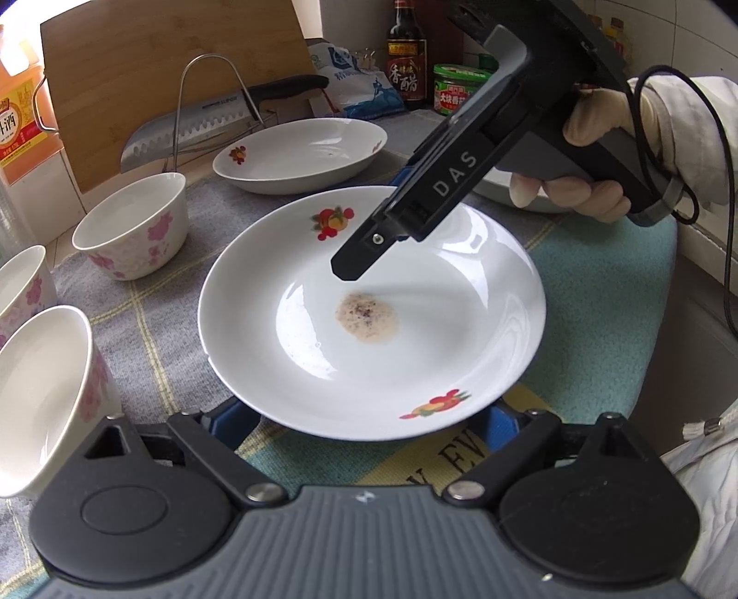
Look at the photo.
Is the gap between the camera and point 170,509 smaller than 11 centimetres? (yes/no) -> Yes.
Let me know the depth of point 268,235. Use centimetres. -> Roughly 22 centimetres.
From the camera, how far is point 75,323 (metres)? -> Roughly 0.13 metres.
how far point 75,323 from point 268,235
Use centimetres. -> Roughly 13 centimetres.
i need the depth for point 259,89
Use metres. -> Roughly 0.36 metres.
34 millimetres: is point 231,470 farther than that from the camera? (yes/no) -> Yes.
